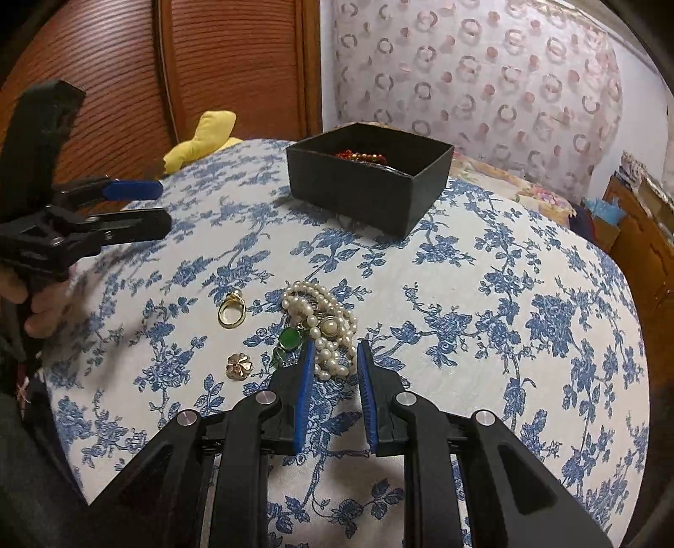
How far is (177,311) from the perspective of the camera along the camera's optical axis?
0.163 meters

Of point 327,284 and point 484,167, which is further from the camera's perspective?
point 484,167

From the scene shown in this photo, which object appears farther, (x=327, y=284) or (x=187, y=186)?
(x=187, y=186)

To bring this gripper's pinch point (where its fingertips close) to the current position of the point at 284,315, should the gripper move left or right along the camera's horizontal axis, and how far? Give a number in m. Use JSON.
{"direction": "left", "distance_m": 0.033}

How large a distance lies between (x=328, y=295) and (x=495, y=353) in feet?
0.375

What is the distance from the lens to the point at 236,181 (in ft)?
0.974

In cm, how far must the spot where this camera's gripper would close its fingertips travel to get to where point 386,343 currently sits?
3.4

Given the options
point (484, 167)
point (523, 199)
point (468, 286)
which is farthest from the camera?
point (484, 167)

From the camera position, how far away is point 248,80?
779 mm

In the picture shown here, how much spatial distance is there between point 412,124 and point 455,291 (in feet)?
6.787

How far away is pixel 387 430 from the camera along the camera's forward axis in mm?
68

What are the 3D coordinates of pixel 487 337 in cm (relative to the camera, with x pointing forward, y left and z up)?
(14.4, -9.7, -3.4)

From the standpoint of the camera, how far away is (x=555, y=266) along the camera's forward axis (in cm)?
18.8

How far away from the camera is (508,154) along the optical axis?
143.1cm

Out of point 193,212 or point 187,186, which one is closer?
point 193,212

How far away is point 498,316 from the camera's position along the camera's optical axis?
155mm

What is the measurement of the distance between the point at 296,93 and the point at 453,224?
125.6 centimetres

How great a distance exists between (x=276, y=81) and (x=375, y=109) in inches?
46.53

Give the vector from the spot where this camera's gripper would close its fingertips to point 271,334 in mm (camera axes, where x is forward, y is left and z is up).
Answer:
(23, 40, 6)

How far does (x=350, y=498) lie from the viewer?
8.9 centimetres

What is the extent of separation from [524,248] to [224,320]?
26.9 centimetres

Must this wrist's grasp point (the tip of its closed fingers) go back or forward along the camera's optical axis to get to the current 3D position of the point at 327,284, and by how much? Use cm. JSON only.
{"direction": "forward", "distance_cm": 4.9}

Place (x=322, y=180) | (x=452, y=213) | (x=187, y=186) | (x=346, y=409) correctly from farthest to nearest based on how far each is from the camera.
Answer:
(x=187, y=186) > (x=452, y=213) > (x=322, y=180) > (x=346, y=409)

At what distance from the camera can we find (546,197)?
2.853ft

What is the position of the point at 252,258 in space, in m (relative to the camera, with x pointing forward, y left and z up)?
(0.198, 0.066, 0.021)

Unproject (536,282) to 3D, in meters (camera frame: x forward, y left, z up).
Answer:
(0.175, -0.173, 0.002)

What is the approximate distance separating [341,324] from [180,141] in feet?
3.051
